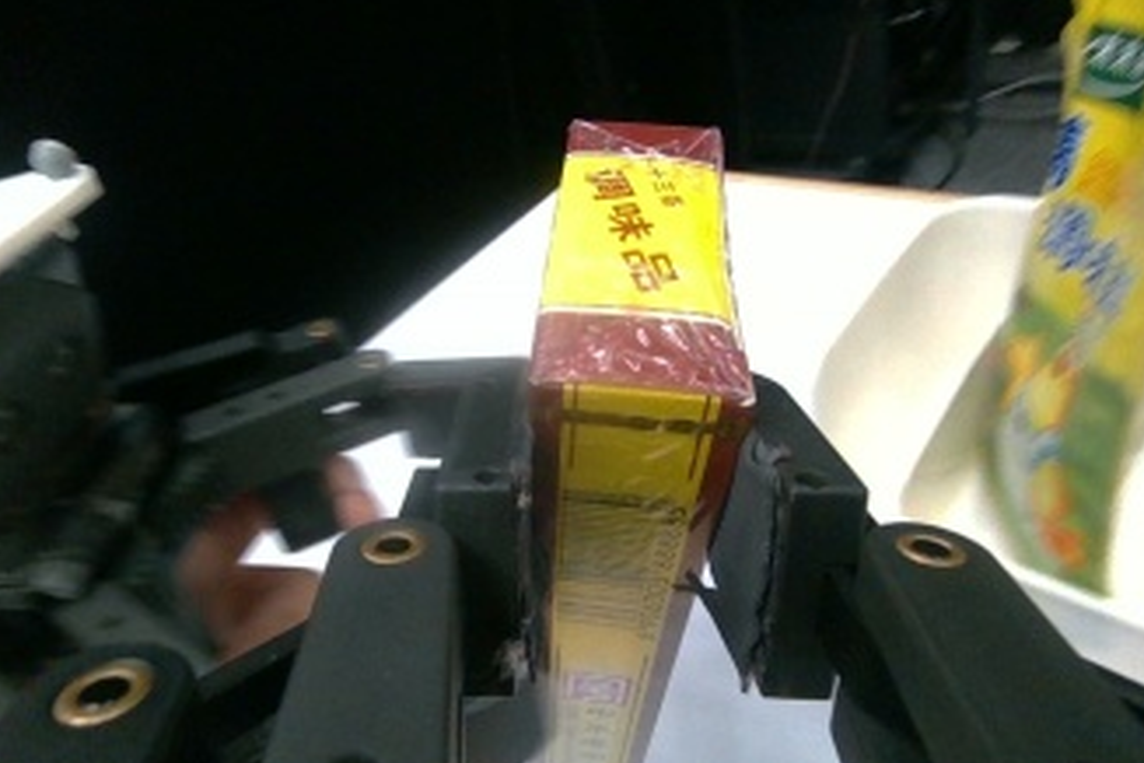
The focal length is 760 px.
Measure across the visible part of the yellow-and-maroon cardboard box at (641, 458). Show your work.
Actual size ≈ 13.0 cm
Endpoints: (641, 127), (641, 761)
Apparent size = 761 - 127 = 634 px
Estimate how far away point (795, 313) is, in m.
0.432
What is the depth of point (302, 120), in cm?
103.6
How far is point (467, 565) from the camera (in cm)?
7.6
